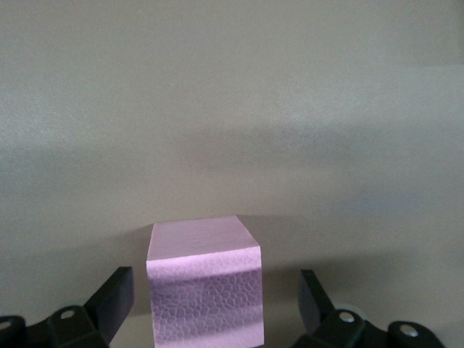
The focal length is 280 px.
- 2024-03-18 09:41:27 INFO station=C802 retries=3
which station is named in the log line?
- station C802
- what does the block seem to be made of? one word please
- foam
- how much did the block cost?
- i can't tell its price from a photo.
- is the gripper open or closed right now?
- the gripper is open.
